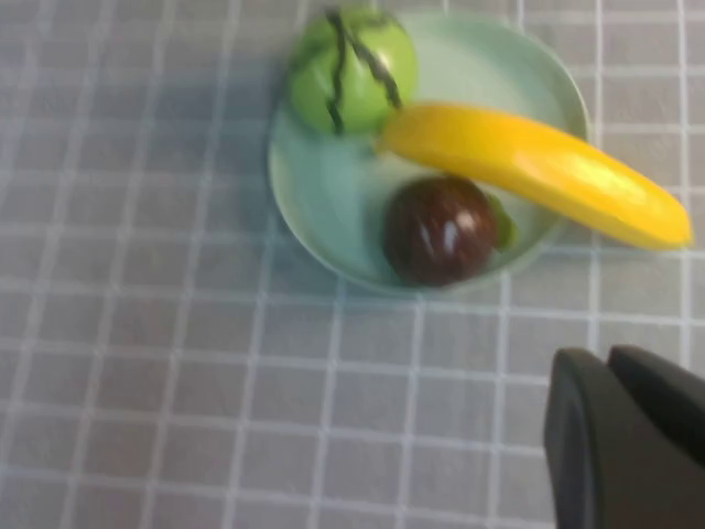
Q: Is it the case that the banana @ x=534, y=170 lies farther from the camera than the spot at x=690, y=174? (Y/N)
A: N.
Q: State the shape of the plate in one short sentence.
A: The plate is round.
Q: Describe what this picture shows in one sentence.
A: A pale green plate holding a yellow banana-like item, a green striped round item and a dark reddish-brown round item sits on a grey surface with a white grid, with dark gripper fingers at the lower right.
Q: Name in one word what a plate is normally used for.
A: Serving
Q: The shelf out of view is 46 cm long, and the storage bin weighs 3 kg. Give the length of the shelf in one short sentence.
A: The shelf is 46 cm long.
